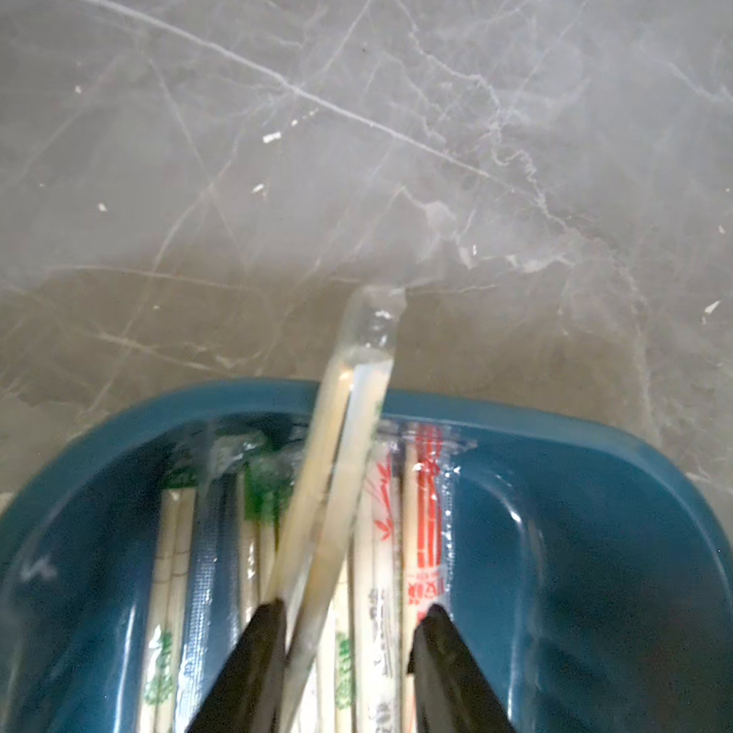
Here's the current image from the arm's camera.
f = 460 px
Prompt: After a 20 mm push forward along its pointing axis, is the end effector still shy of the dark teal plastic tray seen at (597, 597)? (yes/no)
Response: Yes

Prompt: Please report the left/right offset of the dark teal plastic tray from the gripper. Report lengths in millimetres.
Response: right by 76

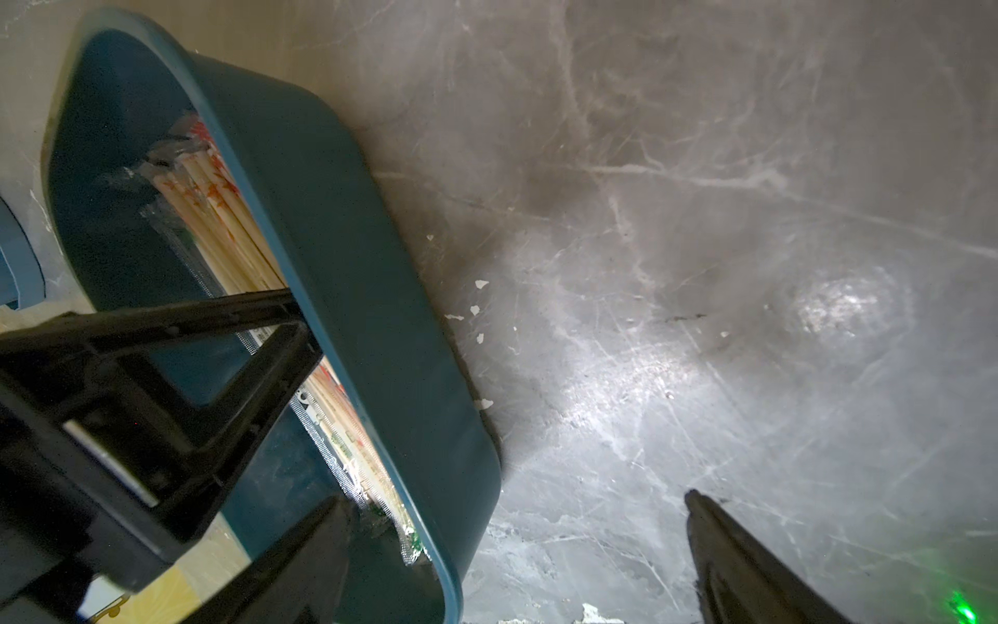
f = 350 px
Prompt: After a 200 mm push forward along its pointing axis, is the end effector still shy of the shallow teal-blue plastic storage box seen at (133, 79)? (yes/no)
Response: No

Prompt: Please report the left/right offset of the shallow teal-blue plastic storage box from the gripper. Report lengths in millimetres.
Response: left by 141

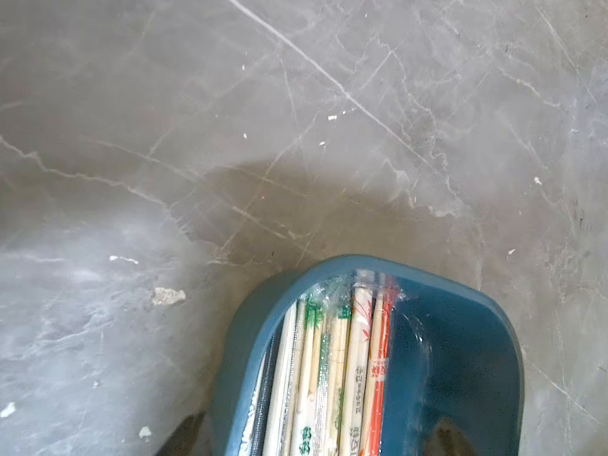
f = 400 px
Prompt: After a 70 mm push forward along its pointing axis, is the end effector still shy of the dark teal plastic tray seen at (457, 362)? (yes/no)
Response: Yes

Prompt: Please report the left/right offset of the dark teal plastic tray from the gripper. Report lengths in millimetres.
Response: right by 90

